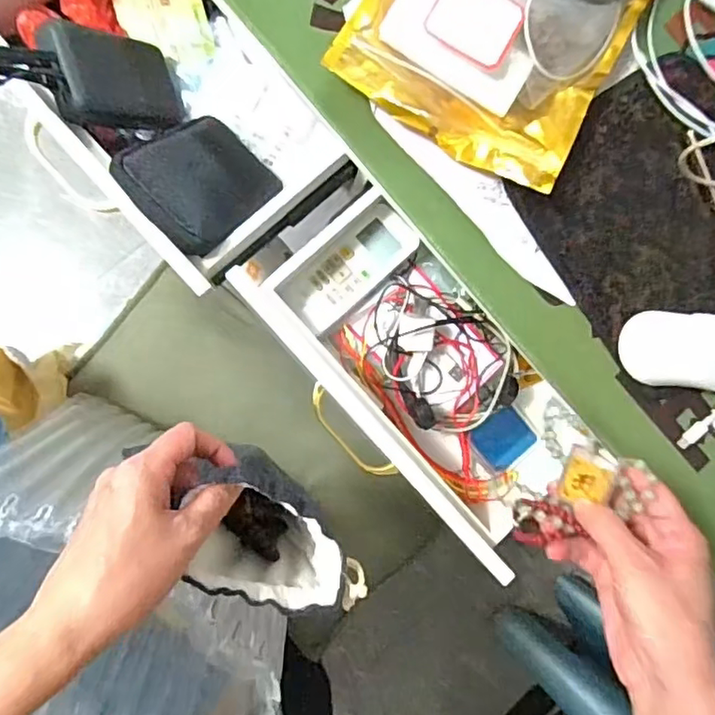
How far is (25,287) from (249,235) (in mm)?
899

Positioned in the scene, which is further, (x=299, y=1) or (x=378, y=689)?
(x=378, y=689)

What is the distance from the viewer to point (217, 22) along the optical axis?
560 millimetres

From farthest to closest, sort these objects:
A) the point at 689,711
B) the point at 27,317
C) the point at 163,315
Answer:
1. the point at 27,317
2. the point at 163,315
3. the point at 689,711

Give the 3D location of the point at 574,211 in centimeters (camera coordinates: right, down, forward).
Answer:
(17.7, -11.9, 48.6)

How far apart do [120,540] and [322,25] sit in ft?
1.32

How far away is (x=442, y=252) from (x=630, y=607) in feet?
0.90

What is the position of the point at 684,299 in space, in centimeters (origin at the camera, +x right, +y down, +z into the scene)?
(27.0, -4.8, 49.4)

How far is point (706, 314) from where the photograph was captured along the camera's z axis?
47.9 cm

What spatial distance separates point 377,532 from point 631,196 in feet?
1.48

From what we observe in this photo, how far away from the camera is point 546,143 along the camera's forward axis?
457mm

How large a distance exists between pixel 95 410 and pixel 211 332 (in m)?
0.15

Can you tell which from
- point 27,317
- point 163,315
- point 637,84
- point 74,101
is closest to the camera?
point 74,101

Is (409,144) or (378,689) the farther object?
(378,689)

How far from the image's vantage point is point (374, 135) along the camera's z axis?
471mm

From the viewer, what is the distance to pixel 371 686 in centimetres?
126.0

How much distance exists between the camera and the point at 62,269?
1.21 m

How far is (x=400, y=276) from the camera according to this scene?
553mm

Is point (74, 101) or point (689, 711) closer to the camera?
point (689, 711)

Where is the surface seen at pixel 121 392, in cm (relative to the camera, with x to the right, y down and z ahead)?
(-27.2, 4.0, 68.8)

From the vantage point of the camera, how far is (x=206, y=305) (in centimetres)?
69.0

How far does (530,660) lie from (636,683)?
97.8cm

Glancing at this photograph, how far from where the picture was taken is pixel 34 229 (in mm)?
1177
